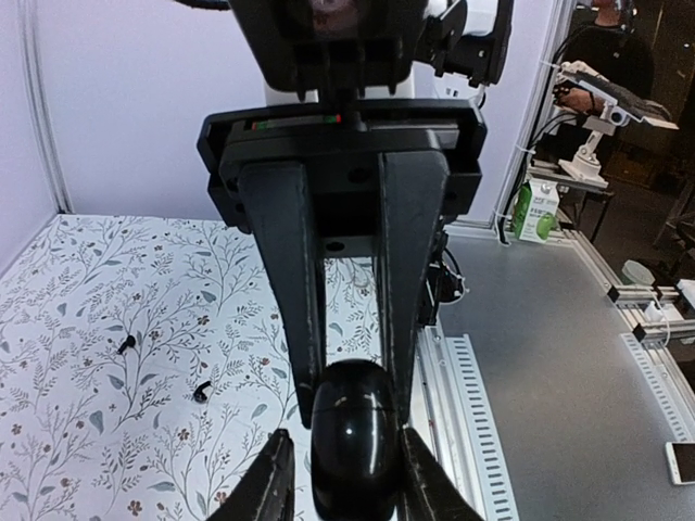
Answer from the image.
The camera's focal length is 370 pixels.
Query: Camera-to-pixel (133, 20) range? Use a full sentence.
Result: Pixel (133, 20) appears at a camera distance of 50.6 cm.
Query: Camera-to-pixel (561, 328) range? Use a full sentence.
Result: Pixel (561, 328) appears at a camera distance of 55.9 cm.
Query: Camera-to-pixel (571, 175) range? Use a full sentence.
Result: Pixel (571, 175) appears at a camera distance of 110.9 cm.
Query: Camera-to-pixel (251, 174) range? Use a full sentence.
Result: Pixel (251, 174) appears at a camera distance of 10.9 cm.
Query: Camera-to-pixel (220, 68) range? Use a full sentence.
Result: Pixel (220, 68) appears at a camera distance of 57.8 cm.
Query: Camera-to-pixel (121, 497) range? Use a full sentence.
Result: Pixel (121, 497) appears at a camera distance of 28.3 cm.
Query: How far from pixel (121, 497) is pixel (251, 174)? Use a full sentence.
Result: The vector from pixel (251, 174) to pixel (121, 497) has a length of 38.9 cm.
